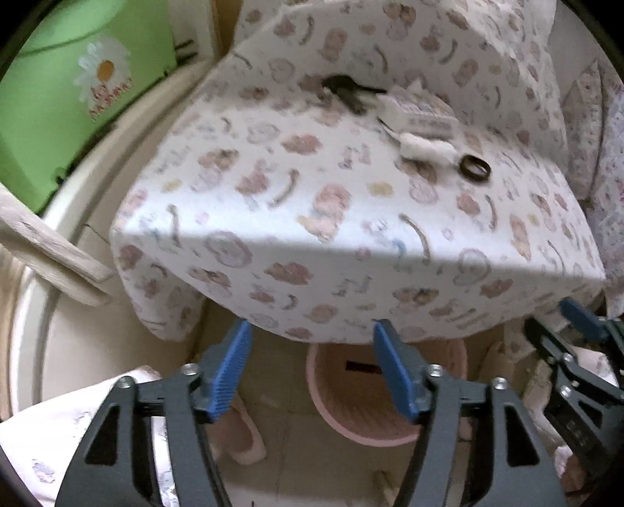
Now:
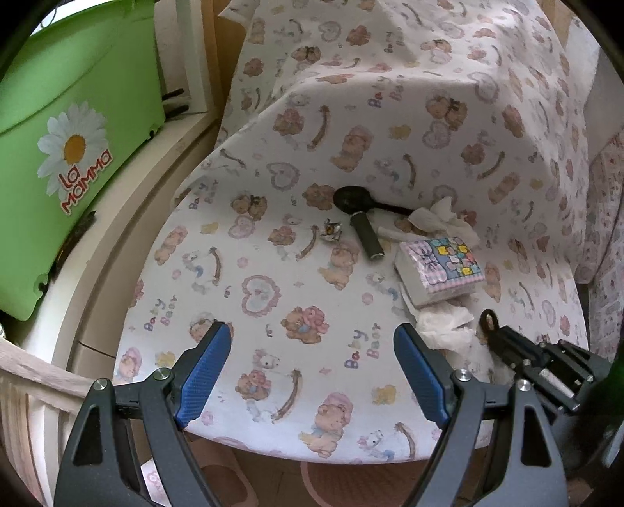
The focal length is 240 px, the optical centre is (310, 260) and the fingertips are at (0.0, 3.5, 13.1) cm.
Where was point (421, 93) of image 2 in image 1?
[377, 3]
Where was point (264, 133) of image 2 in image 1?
[265, 37]
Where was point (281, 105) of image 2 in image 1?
[278, 19]
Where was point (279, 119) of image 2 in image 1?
[276, 27]
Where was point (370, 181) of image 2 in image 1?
[351, 69]
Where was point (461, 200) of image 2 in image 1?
[430, 83]
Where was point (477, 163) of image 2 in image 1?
[435, 51]
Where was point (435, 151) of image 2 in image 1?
[398, 43]
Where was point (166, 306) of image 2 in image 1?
[178, 154]
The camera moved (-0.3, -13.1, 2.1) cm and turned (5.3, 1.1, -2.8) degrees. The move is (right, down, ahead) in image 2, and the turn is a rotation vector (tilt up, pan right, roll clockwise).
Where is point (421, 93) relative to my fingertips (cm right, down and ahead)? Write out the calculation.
In image 1: (377, 3)
Lens distortion: too large to triangulate
Estimated depth ≈ 13.8 cm
Right of the camera ≈ 8.6 cm
Down from the camera ≈ -12.9 cm
From the fingertips = (right, down, depth) − fingertips = (8.6, -12.9, 13.8) − (0.0, 3.5, 13.1) = (8.6, -16.4, 0.7) cm
If I closed now, would that point be between the fingertips? no
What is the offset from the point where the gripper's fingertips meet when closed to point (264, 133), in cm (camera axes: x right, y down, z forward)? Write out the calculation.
In image 1: (265, 37)
Lens distortion: too large to triangulate
Estimated depth ≈ 18.1 cm
Right of the camera ≈ -3.9 cm
Down from the camera ≈ -10.8 cm
From the fingertips = (right, down, depth) − fingertips = (-3.9, -10.8, 18.1) − (0.0, 3.5, 13.1) = (-3.9, -14.3, 5.0) cm
If I closed now, would that point be between the fingertips? no
